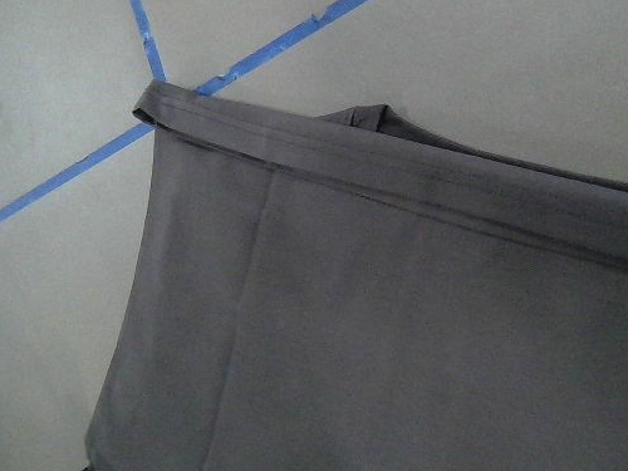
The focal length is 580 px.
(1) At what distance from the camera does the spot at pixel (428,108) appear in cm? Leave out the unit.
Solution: 32
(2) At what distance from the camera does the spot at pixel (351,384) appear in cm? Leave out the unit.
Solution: 35
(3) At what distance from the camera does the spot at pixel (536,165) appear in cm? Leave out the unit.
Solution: 30
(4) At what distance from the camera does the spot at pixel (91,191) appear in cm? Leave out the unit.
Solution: 46
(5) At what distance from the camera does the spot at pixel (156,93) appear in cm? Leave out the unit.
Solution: 42
